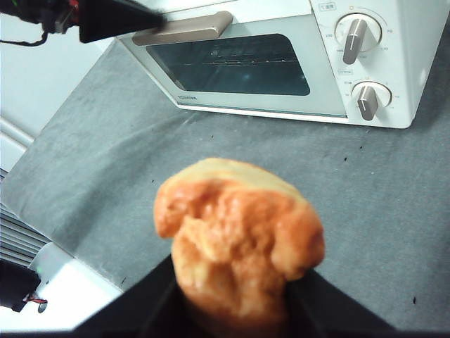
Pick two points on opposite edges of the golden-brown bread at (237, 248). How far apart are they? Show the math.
Physical size ≈ 4.1 cm
Endpoints: (176, 274), (318, 216)
Apparent size = sqrt((318 - 176)^2 + (274 - 216)^2) = 153 px
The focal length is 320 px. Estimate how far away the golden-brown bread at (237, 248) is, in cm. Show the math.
Distance from the camera = focal length * physical size / apparent size = 320 * 4.1 / 153 = 8.6 cm
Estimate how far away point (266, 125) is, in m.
0.465
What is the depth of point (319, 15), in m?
0.261
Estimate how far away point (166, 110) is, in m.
0.606
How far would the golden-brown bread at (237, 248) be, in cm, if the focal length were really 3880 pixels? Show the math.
Distance from the camera = focal length * physical size / apparent size = 3880 * 4.1 / 153 = 104.0 cm
